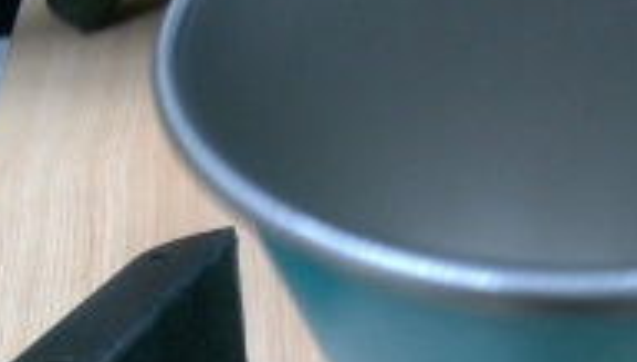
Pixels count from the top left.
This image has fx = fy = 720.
Going by depth from the camera, is the surface at (167,64) the nearer one relative to the surface at (635,21)? Format: JSON
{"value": true}

Going by depth from the camera, is the surface at (366,323) the nearer one relative to the surface at (588,24)? Format: JSON
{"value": true}

Going by depth from the camera, is the surface at (369,41) the nearer one relative to the surface at (41,224)? Format: JSON
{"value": true}

depth from camera for the surface at (565,61)
Give it in millimeters. Format: JSON
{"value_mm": 125}

